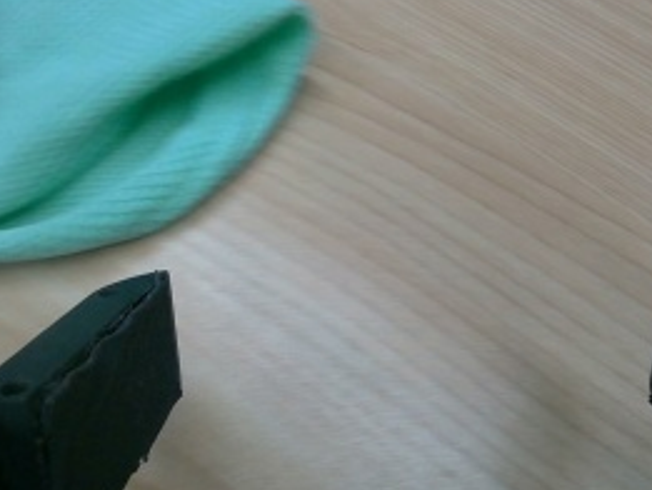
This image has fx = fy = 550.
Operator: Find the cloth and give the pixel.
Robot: (93, 123)
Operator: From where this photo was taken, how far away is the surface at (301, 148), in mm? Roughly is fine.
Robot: 147 millimetres.
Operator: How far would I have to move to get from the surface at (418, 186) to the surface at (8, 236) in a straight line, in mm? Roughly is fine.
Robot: 96 millimetres.
